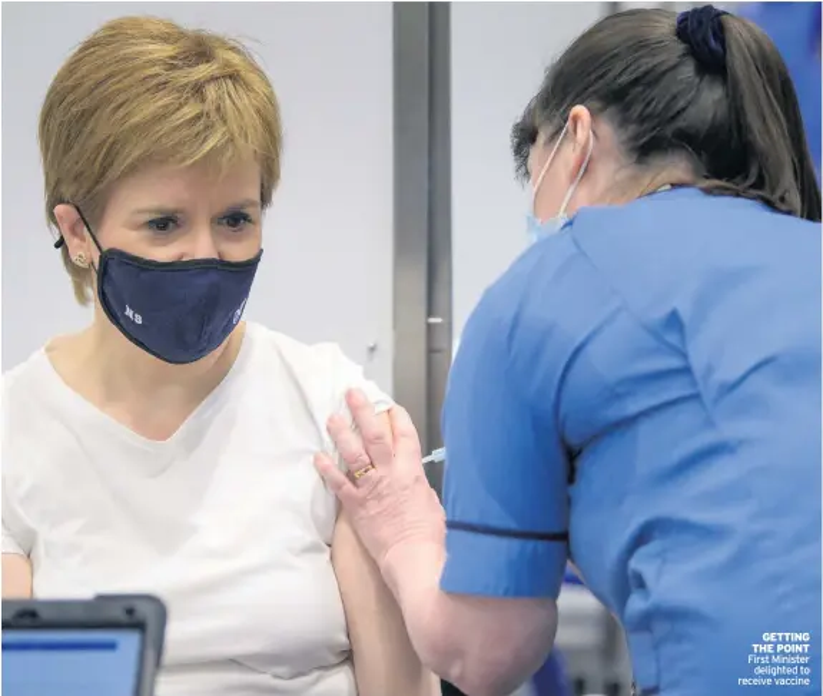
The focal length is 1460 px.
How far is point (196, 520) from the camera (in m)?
1.12
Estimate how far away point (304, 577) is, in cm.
110.9
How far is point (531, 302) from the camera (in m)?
0.92
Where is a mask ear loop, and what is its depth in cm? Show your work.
Position in the image: (547, 166)
Edges: (531, 211), (567, 121)
Size in pixels = √((567 − 531)² + (211 − 121)²) = 97 px
Physical size ≈ 7.0 cm
Depth = focal length × physical size ÷ size in pixels = 1460 × 7.0 ÷ 97 = 105.4 cm
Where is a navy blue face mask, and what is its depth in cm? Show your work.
Position in the image: (173, 301)
Edges: (98, 290), (242, 311)
Size in pixels = √((242 − 98)² + (311 − 290)²) = 146 px
Physical size ≈ 11.1 cm
Depth = focal length × physical size ÷ size in pixels = 1460 × 11.1 ÷ 146 = 111.0 cm
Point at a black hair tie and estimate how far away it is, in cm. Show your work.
Position in the image: (703, 36)
Edges: (693, 9), (719, 70)
Size in pixels = √((719 − 693)² + (70 − 9)²) = 66 px
Physical size ≈ 4.4 cm
Depth = focal length × physical size ÷ size in pixels = 1460 × 4.4 ÷ 66 = 97.3 cm
